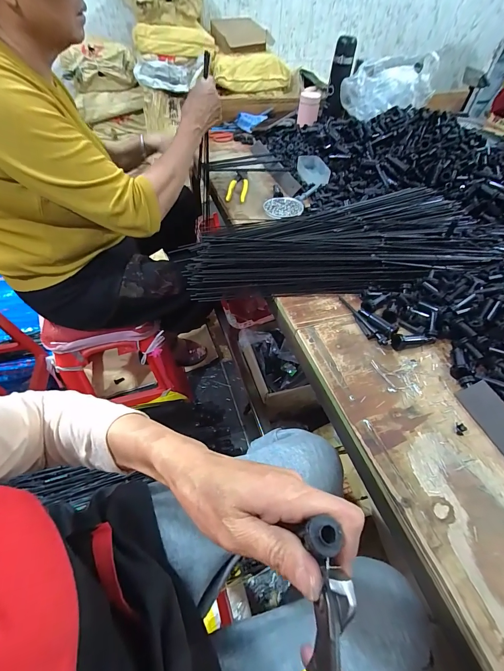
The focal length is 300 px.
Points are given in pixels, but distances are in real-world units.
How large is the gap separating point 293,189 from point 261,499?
72.3 cm

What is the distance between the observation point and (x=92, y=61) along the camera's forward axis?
1585mm

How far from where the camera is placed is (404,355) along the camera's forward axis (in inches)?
17.72

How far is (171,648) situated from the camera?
30.8 cm

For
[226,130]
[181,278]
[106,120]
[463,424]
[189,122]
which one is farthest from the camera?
[106,120]

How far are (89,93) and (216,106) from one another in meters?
1.681

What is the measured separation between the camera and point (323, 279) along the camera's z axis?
1.719 ft

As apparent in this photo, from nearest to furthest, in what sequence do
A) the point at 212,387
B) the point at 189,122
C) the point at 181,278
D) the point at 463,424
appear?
the point at 463,424 < the point at 189,122 < the point at 181,278 < the point at 212,387

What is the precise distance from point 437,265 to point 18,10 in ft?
2.550

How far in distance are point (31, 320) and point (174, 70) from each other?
1582 millimetres

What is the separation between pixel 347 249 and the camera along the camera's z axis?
542 mm

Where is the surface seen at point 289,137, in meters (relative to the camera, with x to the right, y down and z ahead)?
(0.110, -0.583, 0.895)

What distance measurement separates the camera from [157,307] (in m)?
0.804

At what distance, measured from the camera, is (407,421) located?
0.383m

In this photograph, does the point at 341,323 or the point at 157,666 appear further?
the point at 341,323

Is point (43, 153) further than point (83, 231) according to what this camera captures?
No

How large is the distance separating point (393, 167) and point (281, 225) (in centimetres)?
35.5

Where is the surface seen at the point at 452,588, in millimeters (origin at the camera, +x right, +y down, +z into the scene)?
(185, 234, 281)

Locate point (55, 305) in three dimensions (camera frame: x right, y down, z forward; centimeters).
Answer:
(-46.2, -7.2, 71.7)

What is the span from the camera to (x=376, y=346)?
45.9 centimetres

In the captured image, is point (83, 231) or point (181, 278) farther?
point (181, 278)

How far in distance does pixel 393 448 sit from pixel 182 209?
0.860m

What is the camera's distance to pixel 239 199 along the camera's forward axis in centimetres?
73.2
